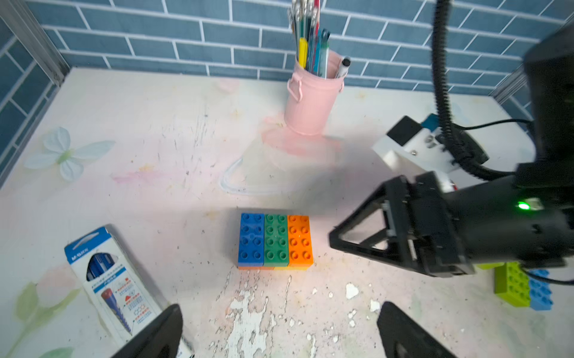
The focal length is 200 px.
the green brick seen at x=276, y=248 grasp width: 3.1 cm.
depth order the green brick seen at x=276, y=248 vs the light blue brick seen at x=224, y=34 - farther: The light blue brick.
